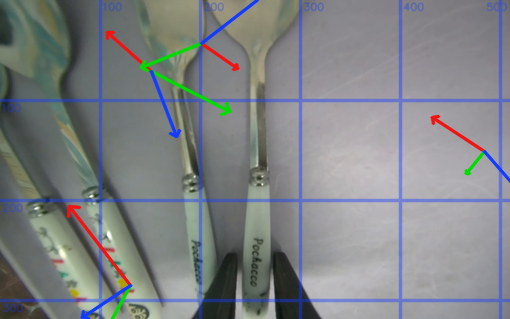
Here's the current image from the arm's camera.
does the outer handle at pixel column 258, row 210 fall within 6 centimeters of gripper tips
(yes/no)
Yes
